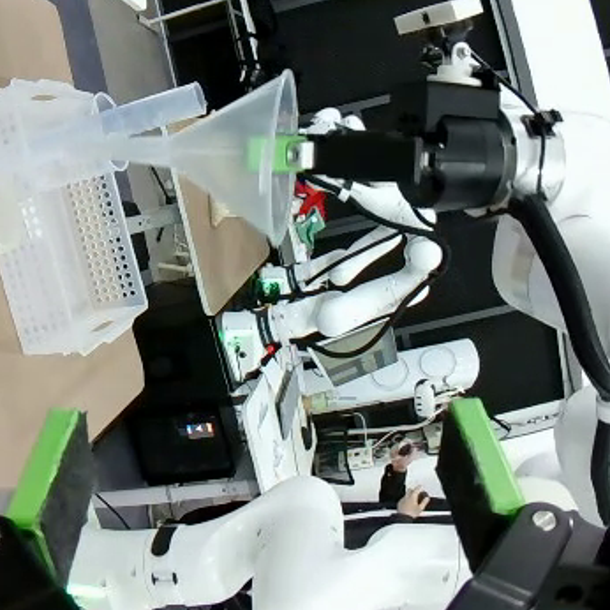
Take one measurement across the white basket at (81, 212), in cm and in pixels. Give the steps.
Physical size ≈ 28.8 cm
Edge pixels: (20, 82), (90, 350)
Size in pixels = √((90 − 20)² + (350 − 82)²) = 277 px
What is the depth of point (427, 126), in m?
0.411
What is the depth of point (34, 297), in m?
0.623
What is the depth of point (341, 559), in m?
0.664
